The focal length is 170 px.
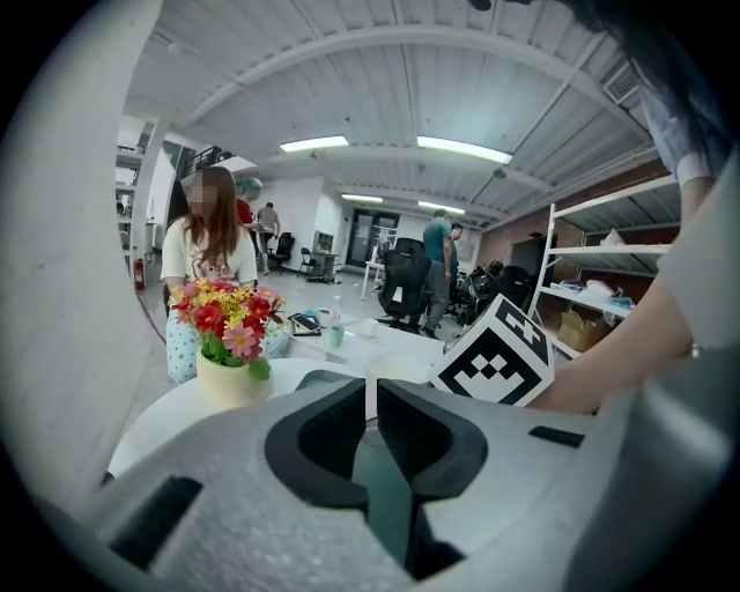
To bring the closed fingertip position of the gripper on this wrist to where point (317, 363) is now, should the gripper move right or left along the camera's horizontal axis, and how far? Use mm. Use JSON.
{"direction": "left", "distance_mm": 122}

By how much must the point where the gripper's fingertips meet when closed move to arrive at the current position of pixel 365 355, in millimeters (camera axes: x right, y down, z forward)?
(-27, 254, 737)

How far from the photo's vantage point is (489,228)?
424.4cm

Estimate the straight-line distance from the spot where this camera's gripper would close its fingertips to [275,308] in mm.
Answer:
154

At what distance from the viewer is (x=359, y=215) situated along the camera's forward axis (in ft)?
15.99

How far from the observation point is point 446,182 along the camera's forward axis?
333.5 cm

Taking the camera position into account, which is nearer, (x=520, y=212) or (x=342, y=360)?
(x=342, y=360)

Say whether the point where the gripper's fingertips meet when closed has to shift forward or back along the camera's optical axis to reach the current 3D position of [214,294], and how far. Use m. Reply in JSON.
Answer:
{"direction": "forward", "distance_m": 0.059}

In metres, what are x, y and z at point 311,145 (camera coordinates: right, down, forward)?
(-0.911, -2.342, 2.168)

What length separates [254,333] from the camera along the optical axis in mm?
166

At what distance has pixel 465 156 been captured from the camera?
2255 mm

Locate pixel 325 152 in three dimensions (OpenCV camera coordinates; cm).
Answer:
(-86.4, -277.9, 279.7)

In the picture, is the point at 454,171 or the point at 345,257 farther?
the point at 345,257

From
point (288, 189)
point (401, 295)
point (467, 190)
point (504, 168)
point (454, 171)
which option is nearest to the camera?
point (401, 295)

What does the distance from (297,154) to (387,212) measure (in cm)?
276.7

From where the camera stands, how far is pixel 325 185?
4321 mm

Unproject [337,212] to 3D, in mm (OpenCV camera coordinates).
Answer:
(-1017, -2557, 5082)

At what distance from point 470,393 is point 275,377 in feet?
1.05

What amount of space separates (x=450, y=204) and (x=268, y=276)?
4956 millimetres

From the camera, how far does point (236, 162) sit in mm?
3332

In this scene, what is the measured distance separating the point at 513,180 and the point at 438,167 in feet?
4.62

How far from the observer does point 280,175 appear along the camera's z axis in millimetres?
4187

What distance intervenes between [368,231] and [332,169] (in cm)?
193.7

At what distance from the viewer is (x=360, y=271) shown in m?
5.18

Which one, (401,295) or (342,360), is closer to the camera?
(342,360)

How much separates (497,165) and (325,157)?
10.594ft

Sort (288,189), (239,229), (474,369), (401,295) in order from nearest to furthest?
1. (474,369)
2. (239,229)
3. (401,295)
4. (288,189)
